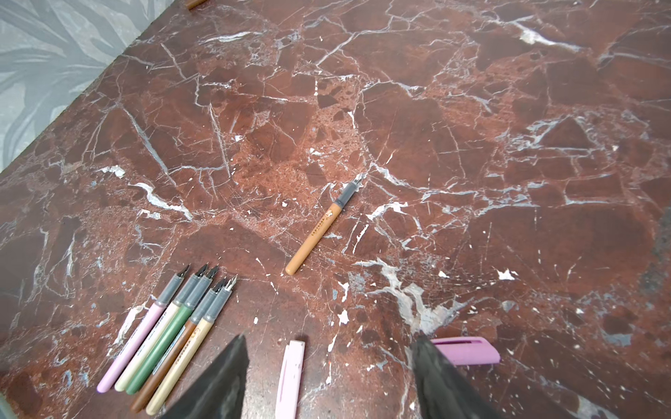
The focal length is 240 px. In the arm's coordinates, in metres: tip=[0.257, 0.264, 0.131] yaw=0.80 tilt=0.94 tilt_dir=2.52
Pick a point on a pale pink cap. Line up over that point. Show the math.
Pale pink cap: pixel (290, 377)
Where the gripper would land: (352, 340)
Error right in the picture ≈ -0.050 m
Error up in the picture ≈ -0.025 m
Picture right, in the arm's axes = (cos(yaw), sin(yaw)) = (cos(0.80), sin(0.80)) = (0.697, 0.717)
Picture up, in the arm's axes = (-sin(yaw), cos(yaw)) = (-0.717, 0.697)
Move = error right × picture right + error up × picture up = -0.050 × (0.697, 0.717) + (-0.025) × (-0.717, 0.697) = (-0.017, -0.053) m
Target = tip + move = (0.257, 0.264) + (-0.017, -0.053) = (0.240, 0.211) m
Distance to move = √((-0.017)² + (-0.053)²) = 0.056 m
Lined up before the move (within 0.02 m)? 0.056 ≥ 0.02, so no
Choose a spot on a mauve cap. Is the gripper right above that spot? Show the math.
Mauve cap: pixel (467, 350)
Where the gripper would land: (352, 340)
Error right in the picture ≈ 0.087 m
Error up in the picture ≈ -0.006 m
Picture right, in the arm's axes = (cos(yaw), sin(yaw)) = (cos(0.80), sin(0.80)) = (0.697, 0.717)
Picture up, in the arm's axes = (-sin(yaw), cos(yaw)) = (-0.717, 0.697)
Move = error right × picture right + error up × picture up = 0.087 × (0.697, 0.717) + (-0.006) × (-0.717, 0.697) = (0.065, 0.058) m
Target = tip + move = (0.257, 0.264) + (0.065, 0.058) = (0.322, 0.322) m
Distance to move = √(0.065² + 0.058²) = 0.087 m
Lined up (within 0.02 m)? 0.087 ≥ 0.02, so no
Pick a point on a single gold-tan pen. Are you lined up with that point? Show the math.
Single gold-tan pen: pixel (319, 229)
Where the gripper would land: (352, 340)
Error right in the picture ≈ -0.028 m
Error up in the picture ≈ 0.094 m
Picture right, in the arm's axes = (cos(yaw), sin(yaw)) = (cos(0.80), sin(0.80)) = (0.697, 0.717)
Picture up, in the arm's axes = (-sin(yaw), cos(yaw)) = (-0.717, 0.697)
Move = error right × picture right + error up × picture up = -0.028 × (0.697, 0.717) + 0.094 × (-0.717, 0.697) = (-0.087, 0.045) m
Target = tip + move = (0.257, 0.264) + (-0.087, 0.045) = (0.170, 0.309) m
Distance to move = √((-0.087)² + 0.045²) = 0.098 m
Lined up (within 0.02 m)? 0.098 ≥ 0.02, so no
